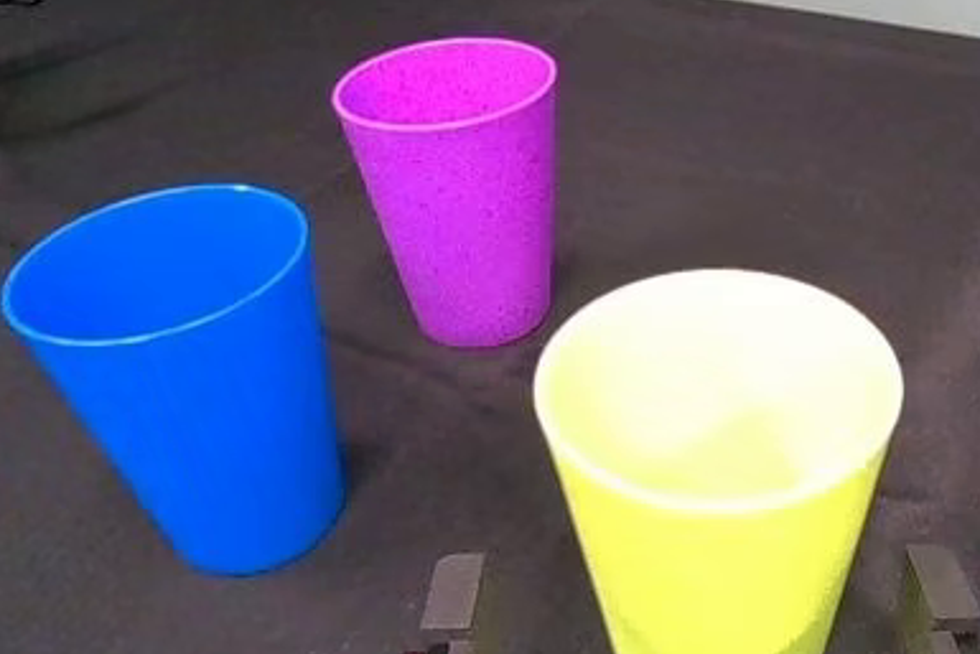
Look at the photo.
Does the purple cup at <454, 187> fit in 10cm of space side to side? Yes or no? Yes.
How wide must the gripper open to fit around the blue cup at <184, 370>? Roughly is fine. 6cm.
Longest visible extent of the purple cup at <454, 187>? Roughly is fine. 10cm.
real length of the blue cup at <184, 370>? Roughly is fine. 9cm.
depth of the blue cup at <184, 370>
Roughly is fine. 20cm.
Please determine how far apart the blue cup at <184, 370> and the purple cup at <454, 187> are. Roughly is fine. 10cm.
